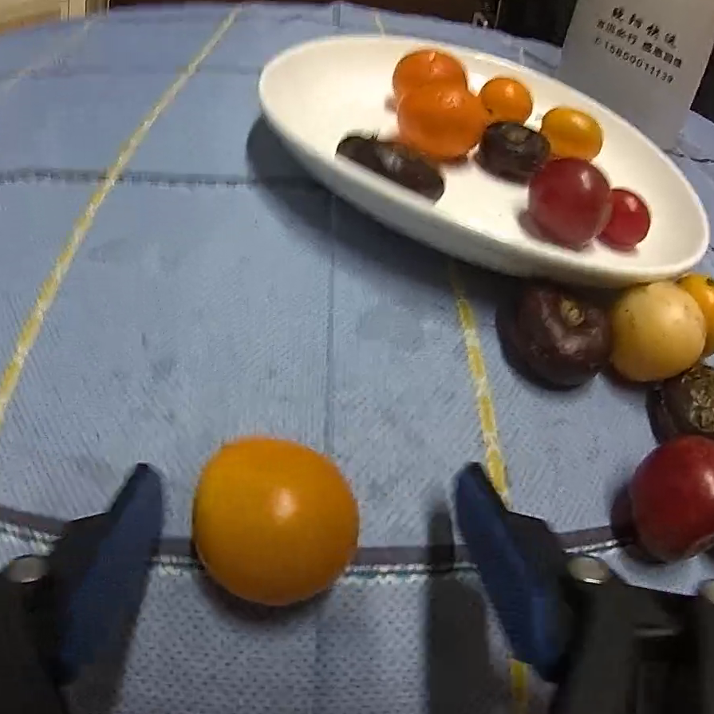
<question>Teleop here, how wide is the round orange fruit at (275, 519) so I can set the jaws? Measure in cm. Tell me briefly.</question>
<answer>The width of the round orange fruit at (275, 519) is 3.7 centimetres.</answer>
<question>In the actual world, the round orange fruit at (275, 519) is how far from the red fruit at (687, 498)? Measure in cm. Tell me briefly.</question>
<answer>The round orange fruit at (275, 519) and the red fruit at (687, 498) are 11.1 centimetres apart.</answer>
